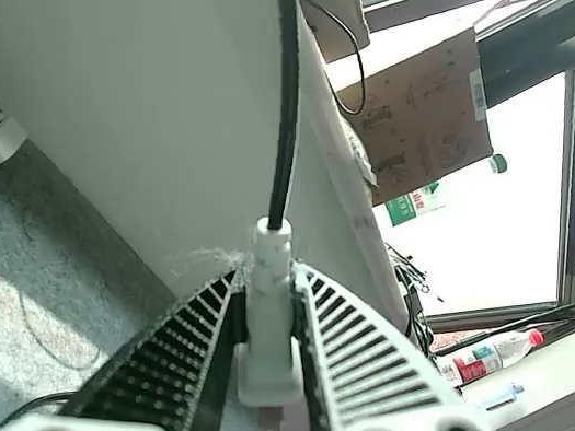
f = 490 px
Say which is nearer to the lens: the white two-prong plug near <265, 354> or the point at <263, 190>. white two-prong plug near <265, 354>
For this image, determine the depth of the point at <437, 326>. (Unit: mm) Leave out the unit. 1458
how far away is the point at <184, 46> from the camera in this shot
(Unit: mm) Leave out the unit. 419
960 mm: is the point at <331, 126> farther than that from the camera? no
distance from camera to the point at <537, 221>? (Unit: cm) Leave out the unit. 119.3
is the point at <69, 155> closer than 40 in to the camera yes
